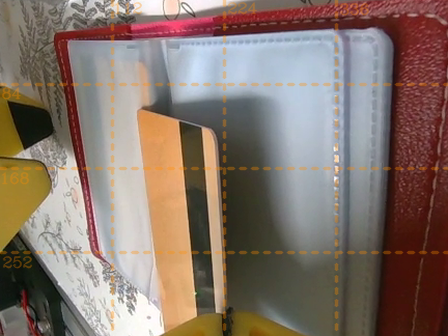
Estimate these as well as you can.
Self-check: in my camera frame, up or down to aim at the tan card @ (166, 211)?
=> Up
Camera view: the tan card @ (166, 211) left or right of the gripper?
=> Left
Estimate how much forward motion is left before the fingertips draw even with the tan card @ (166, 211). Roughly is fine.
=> 1 in
